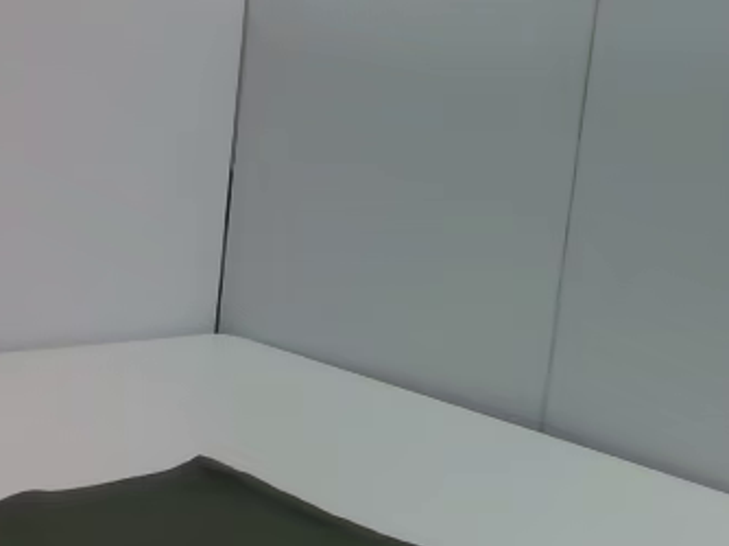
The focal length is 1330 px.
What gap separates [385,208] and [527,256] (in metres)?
0.150

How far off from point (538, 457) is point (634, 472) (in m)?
0.072

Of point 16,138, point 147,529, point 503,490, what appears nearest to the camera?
point 147,529

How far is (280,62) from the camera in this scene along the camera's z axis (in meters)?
1.211

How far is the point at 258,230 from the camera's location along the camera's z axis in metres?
1.243

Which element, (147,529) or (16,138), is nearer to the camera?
(147,529)

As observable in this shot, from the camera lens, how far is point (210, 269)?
4.139ft

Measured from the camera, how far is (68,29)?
109.6cm

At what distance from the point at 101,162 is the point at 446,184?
11.60 inches

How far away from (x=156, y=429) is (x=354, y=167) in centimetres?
33.2

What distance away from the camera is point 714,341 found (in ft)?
3.156

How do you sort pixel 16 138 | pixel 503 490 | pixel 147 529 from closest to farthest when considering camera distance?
pixel 147 529 → pixel 503 490 → pixel 16 138

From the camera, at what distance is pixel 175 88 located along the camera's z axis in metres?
1.188

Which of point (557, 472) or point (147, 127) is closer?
point (557, 472)

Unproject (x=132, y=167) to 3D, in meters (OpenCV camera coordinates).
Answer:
(-0.202, -0.092, 1.171)

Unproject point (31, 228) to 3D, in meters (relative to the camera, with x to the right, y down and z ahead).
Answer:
(-0.272, -0.037, 1.106)

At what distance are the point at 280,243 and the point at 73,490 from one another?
18.54 inches

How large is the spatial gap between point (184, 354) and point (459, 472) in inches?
13.53

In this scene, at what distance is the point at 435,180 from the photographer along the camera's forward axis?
1.115 meters

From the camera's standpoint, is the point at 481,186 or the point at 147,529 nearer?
the point at 147,529

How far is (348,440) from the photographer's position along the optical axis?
977 mm

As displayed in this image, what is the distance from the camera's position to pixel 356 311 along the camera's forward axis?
117.8 centimetres

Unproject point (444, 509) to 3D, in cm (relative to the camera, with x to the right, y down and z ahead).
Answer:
(5.1, 15.1, 84.6)
